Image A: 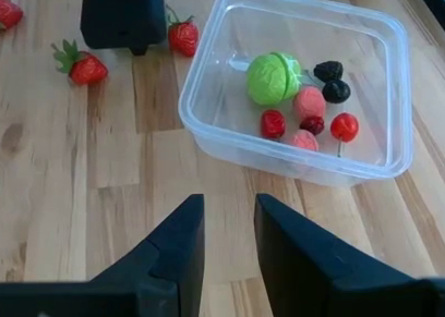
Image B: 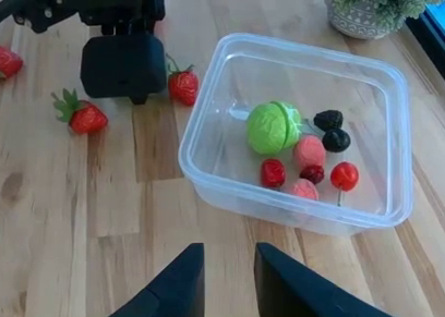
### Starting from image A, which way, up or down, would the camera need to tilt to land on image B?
up

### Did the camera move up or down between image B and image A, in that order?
down

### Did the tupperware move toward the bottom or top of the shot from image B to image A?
top

